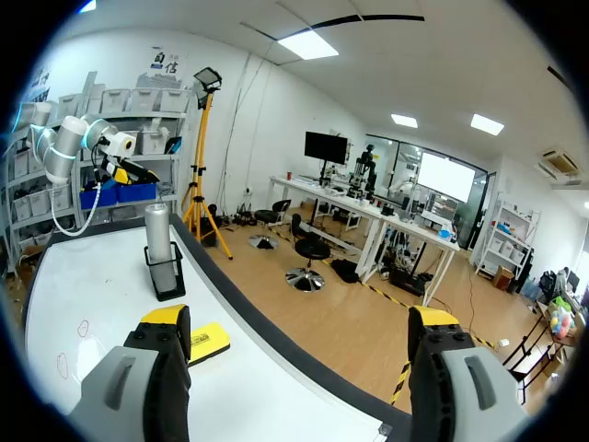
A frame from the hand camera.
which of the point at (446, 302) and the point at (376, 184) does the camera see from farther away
The point at (376, 184)
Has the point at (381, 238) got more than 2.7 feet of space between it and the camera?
Yes
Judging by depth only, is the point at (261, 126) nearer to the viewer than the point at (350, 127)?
Yes
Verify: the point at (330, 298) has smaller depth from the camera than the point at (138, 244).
No
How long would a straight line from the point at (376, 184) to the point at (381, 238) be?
Around 13.8 feet
